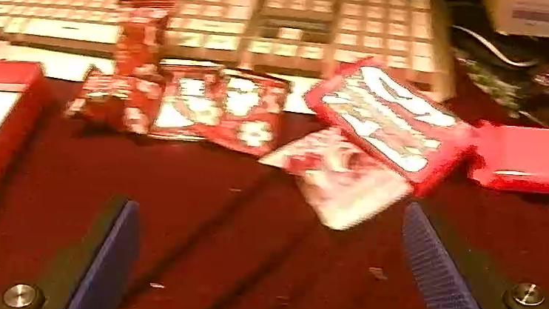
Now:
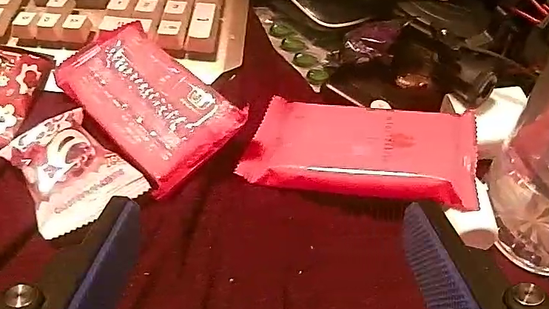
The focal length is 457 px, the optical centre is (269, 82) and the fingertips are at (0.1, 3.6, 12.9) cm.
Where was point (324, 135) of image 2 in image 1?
[529, 150]
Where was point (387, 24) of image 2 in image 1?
out of view
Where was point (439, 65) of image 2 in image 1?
out of view
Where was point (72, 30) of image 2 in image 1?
[312, 60]
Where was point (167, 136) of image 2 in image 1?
[421, 149]
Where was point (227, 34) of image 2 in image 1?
[439, 69]
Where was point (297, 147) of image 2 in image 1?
[511, 158]
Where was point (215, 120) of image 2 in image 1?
[457, 136]
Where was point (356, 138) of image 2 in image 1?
out of view
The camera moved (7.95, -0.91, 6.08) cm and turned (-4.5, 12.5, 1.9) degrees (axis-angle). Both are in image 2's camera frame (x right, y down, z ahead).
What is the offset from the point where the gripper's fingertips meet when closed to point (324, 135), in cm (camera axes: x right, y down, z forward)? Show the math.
Same point in image 1: (529, 150)
Lens distortion: too large to triangulate
Depth ≈ 22.0 cm
Right of the camera = (x - centre x) × depth / focal length = (324 - 269) × 22.0 / 457 = 2.6 cm
Down from the camera = (y - centre y) × depth / focal length = (135 - 82) × 22.0 / 457 = 2.6 cm
Offset = (right, down, depth) - fingertips = (2.6, 2.6, 22.0) - (0.1, 3.6, 12.9) = (2.5, -1.0, 9.1) cm
Would closing now pinch that exact spot? no
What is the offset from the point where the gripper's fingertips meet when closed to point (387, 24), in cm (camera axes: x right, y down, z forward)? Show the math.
Same point in image 1: out of view, so can't triangulate
Depth ≈ 26.4 cm
Right of the camera ≈ 7.0 cm
Down from the camera ≈ -3.5 cm
Offset = (right, down, depth) - fingertips = (7.0, -3.5, 26.4) - (0.1, 3.6, 12.9) = (6.9, -7.1, 13.5) cm
Would closing now pinch that exact spot? no
